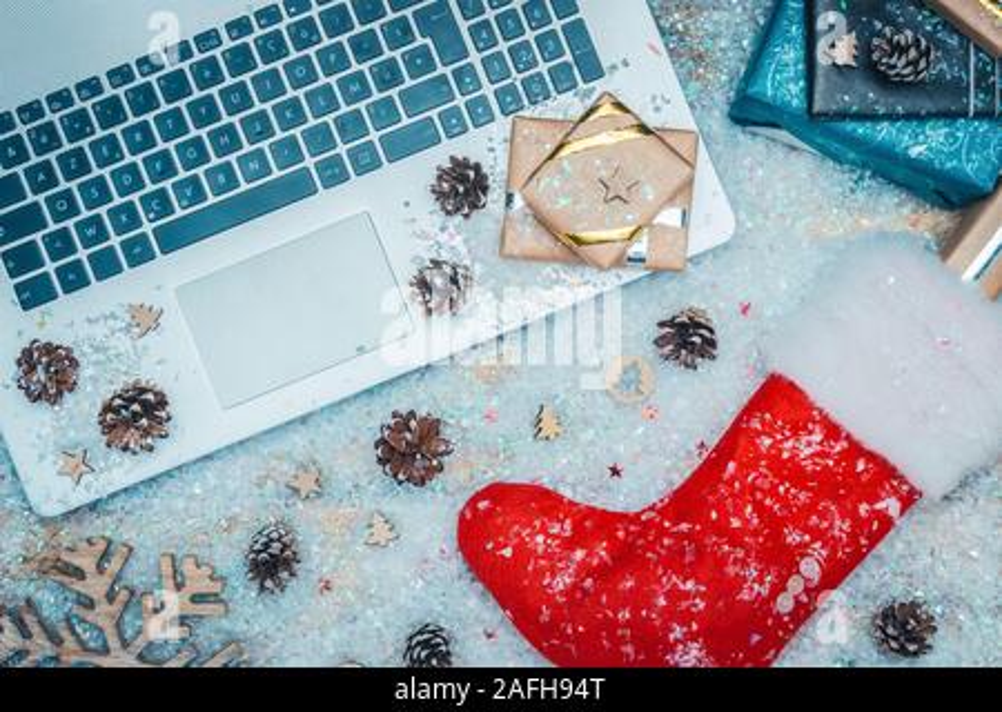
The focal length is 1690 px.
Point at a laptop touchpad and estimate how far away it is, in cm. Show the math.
Location: (295, 310)
Edge pixels: (199, 352), (390, 270)
Apparent size = √((390 - 199)² + (352 - 270)²) = 208 px
Real size ≈ 11.2 cm
Depth = focal length × real size / apparent size = 1690 × 11.2 / 208 = 91.0 cm
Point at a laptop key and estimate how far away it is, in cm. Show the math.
Location: (234, 210)
Edge pixels: (156, 241), (312, 179)
Apparent size = √((312 - 156)² + (241 - 179)²) = 168 px
Real size ≈ 8.8 cm
Depth = focal length × real size / apparent size = 1690 × 8.8 / 168 = 88.5 cm
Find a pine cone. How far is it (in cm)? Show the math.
Location: (413, 448)
Edge pixels: (399, 412), (424, 486)
Apparent size = √((424 - 399)² + (486 - 412)²) = 78 px
Real size ≈ 4.3 cm
Depth = focal length × real size / apparent size = 1690 × 4.3 / 78 = 93.2 cm
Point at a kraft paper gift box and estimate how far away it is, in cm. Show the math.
Location: (555, 250)
Edge pixels: (508, 185), (686, 223)
Apparent size = √((686 - 508)² + (223 - 185)²) = 182 px
Real size ≈ 9.8 cm
Depth = focal length × real size / apparent size = 1690 × 9.8 / 182 = 91.0 cm
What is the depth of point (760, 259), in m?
0.948
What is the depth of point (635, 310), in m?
0.946
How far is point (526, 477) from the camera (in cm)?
94.8
